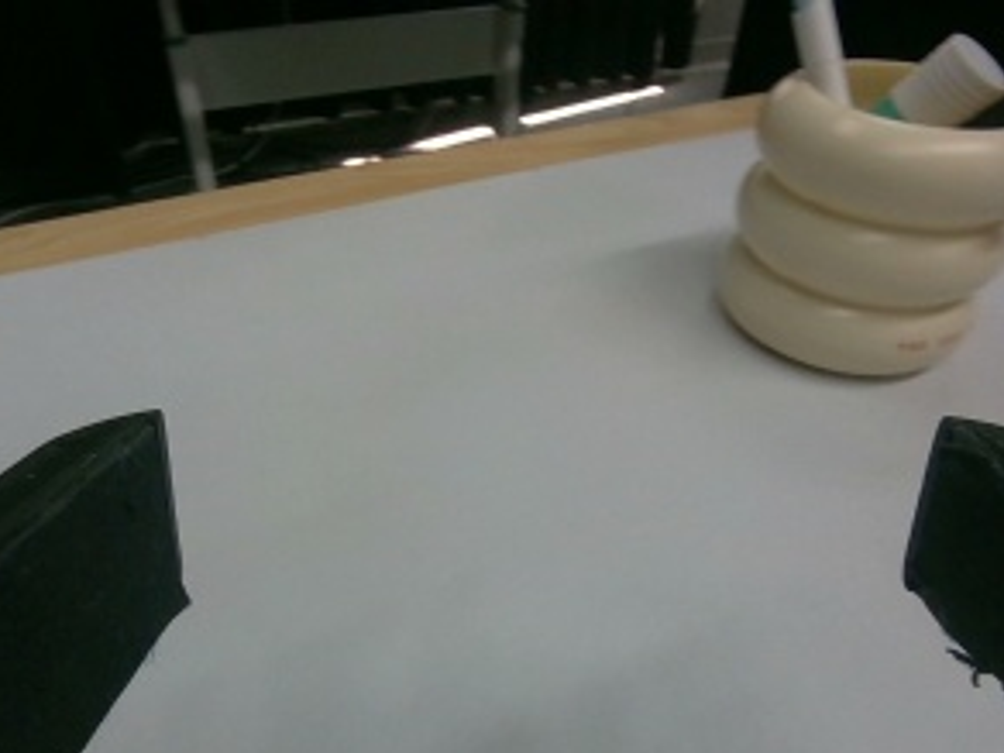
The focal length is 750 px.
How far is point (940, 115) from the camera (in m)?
0.26
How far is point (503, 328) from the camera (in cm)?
32.3
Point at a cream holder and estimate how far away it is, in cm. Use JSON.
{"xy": [881, 197], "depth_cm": 25.2}
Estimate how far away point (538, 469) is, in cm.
25.8
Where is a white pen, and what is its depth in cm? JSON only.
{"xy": [813, 39], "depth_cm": 27.1}
